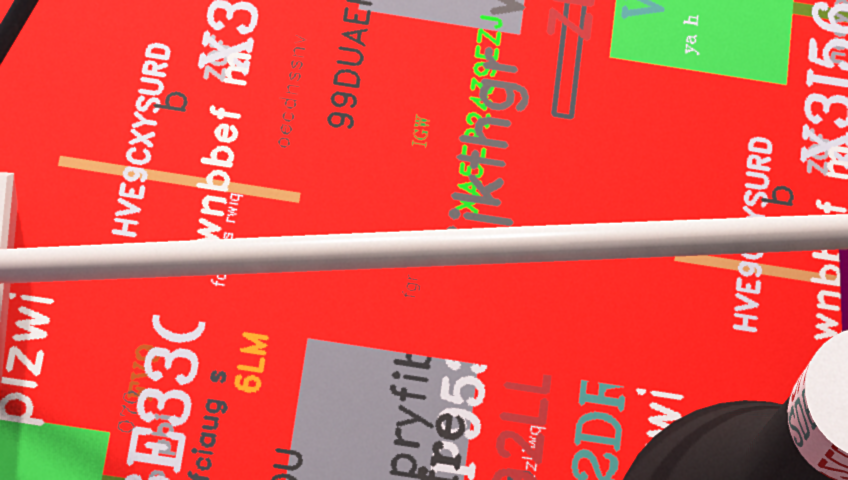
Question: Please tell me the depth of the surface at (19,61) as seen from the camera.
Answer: 900 mm

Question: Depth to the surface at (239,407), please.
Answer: 860 mm

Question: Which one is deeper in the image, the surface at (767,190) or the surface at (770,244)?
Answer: the surface at (767,190)

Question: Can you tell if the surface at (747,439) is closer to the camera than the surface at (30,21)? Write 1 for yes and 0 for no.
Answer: 1

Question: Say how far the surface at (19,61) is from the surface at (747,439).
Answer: 367 mm

